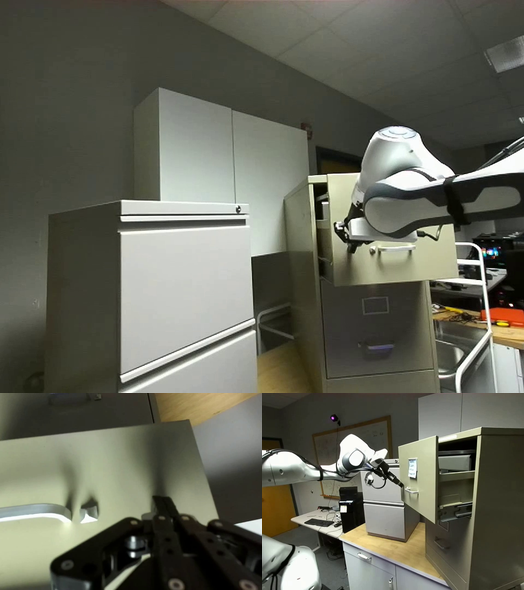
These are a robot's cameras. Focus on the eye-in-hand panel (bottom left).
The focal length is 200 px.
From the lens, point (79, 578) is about 8.3 centimeters away.
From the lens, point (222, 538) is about 11.5 centimeters away.
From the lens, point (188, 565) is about 8.6 centimeters away.
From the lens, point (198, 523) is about 12.7 centimeters away.
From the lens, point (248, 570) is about 7.7 centimeters away.
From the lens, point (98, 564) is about 8.8 centimeters away.
